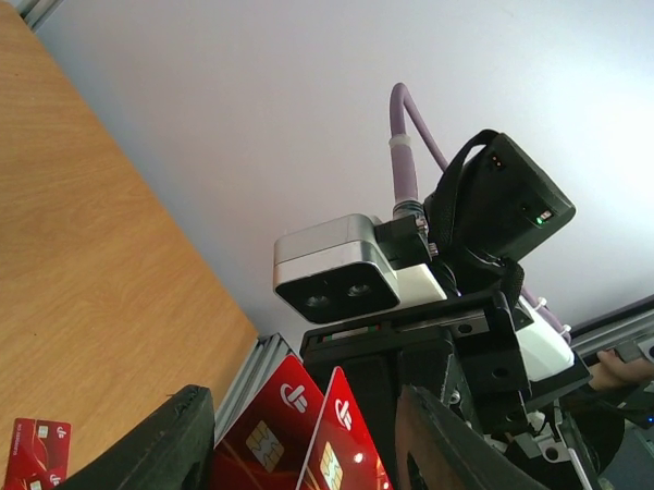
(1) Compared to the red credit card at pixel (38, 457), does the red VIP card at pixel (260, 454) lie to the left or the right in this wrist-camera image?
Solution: Right.
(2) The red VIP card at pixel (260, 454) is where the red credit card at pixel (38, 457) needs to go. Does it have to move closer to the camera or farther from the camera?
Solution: Closer.
